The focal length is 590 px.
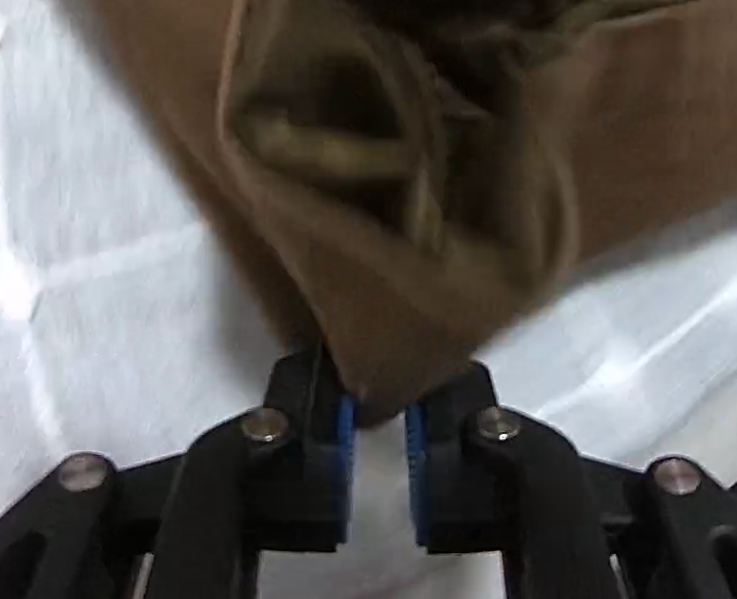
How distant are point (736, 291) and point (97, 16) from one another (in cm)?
20.0

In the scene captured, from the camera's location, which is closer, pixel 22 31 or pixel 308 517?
pixel 308 517

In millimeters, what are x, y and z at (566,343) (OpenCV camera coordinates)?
(50, 13, 145)

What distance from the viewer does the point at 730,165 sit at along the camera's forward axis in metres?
0.152

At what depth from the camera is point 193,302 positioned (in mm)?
128

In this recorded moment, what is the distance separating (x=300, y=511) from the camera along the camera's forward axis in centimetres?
7.8

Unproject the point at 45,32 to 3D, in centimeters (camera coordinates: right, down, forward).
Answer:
(-8.4, -6.4, 12.3)

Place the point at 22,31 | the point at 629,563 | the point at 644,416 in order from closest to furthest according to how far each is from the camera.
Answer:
the point at 629,563
the point at 22,31
the point at 644,416

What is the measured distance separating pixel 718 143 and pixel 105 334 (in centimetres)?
17.2

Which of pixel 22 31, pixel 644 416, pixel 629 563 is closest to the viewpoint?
pixel 629 563

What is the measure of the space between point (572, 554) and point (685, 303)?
0.388ft

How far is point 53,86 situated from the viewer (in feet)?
0.405

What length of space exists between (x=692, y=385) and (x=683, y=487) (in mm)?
95

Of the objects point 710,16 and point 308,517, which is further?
point 710,16

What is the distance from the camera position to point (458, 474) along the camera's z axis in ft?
0.276

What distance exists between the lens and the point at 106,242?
124mm

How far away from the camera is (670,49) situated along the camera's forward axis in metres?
0.141

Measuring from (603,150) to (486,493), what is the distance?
3.98 inches

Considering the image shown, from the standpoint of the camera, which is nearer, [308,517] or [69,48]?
[308,517]

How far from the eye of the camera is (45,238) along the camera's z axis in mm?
121

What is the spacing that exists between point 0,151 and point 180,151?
4.6 cm

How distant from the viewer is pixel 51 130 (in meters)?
0.123

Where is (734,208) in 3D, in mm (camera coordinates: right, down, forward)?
(117, -24, 162)
